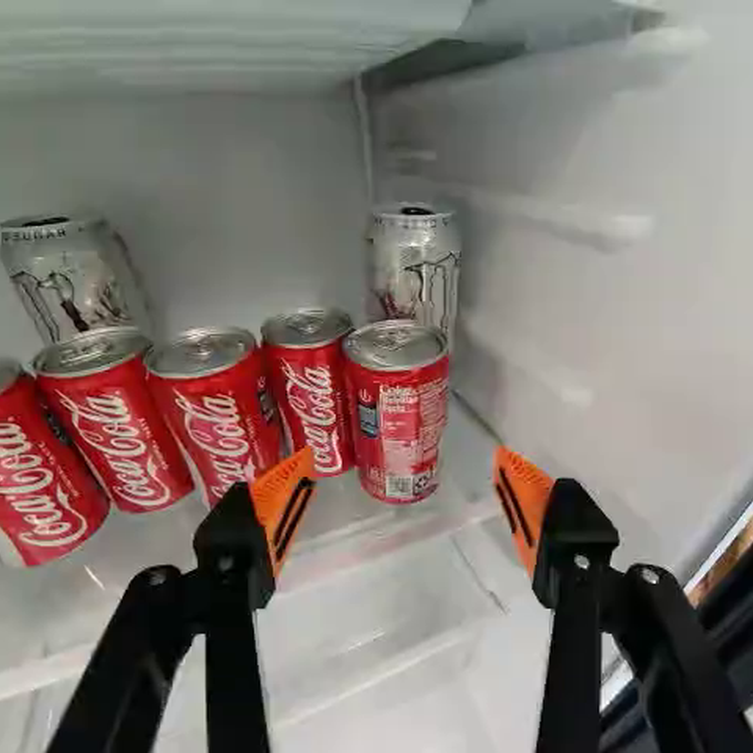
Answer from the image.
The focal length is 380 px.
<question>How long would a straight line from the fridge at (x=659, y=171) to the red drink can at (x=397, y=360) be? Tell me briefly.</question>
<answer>~0.130 m</answer>
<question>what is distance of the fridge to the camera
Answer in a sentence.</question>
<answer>The fridge sits about 0.140 m away.</answer>
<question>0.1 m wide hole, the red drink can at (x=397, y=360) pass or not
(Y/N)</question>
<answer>Y</answer>
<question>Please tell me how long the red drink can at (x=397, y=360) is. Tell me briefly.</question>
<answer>Probably 0.110 m.</answer>
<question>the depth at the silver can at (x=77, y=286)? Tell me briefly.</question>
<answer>Around 0.219 m.</answer>
